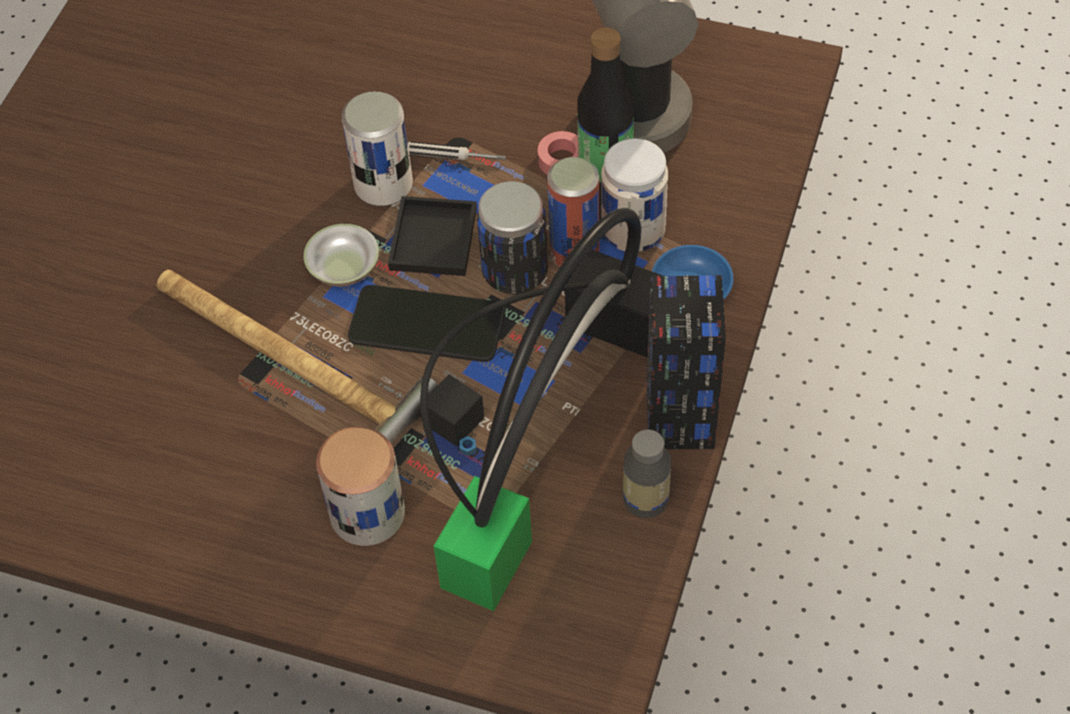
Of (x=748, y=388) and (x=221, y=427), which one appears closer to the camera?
(x=221, y=427)

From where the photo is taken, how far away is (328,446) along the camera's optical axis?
1.672 metres

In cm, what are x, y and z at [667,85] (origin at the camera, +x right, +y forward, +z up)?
(14.7, 196.5, 30.1)

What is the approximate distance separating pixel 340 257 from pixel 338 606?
1.375ft

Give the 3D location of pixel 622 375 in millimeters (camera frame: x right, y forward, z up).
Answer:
(91, 1839, -20)

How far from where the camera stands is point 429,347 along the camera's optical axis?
1.856 m

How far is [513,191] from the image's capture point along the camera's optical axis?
1.837 metres

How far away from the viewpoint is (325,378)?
71.62 inches

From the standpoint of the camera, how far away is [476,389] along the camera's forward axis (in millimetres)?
1835

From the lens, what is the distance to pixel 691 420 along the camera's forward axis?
1.739m

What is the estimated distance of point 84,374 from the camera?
1861 mm

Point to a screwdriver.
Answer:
(445, 151)

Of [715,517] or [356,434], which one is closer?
[356,434]

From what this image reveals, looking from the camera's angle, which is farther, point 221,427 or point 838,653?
point 838,653

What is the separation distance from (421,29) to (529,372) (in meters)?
0.516

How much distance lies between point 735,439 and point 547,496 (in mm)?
837

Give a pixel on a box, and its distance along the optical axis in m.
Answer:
(685, 359), 1.653 m

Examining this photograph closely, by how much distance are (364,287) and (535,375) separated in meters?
0.484

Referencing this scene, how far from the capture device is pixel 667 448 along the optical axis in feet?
5.854
